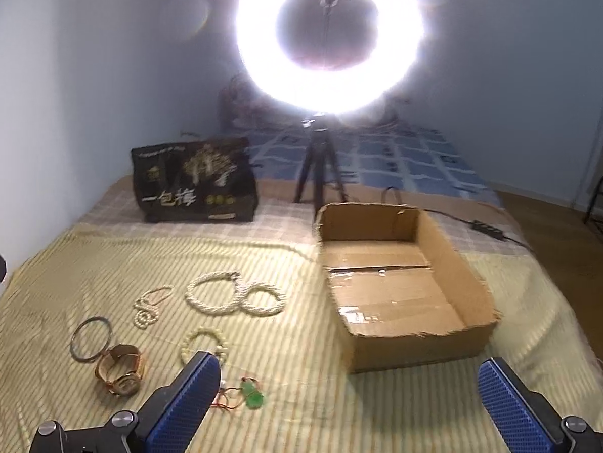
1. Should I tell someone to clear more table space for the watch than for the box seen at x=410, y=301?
no
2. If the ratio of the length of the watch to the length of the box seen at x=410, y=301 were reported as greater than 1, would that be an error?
yes
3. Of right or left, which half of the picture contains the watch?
left
